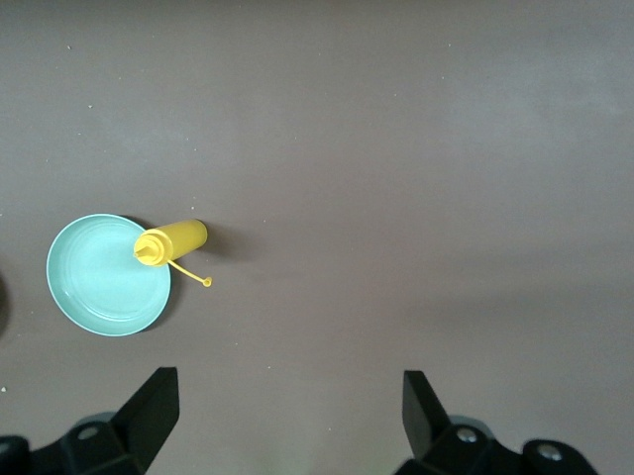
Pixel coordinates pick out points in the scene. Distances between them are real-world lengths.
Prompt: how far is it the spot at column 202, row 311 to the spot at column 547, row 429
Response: Roughly 61.3 cm

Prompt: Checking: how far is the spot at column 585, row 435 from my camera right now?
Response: Roughly 64.1 cm

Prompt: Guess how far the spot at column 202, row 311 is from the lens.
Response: Roughly 63.0 cm

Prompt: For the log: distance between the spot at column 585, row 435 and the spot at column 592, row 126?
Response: Roughly 50.8 cm

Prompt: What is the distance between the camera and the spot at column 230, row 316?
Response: Roughly 63.0 cm

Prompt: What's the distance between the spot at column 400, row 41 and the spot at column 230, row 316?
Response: Roughly 49.9 cm

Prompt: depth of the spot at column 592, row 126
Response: Roughly 56.5 cm

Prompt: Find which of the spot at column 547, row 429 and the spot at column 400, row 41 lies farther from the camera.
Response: The spot at column 547, row 429

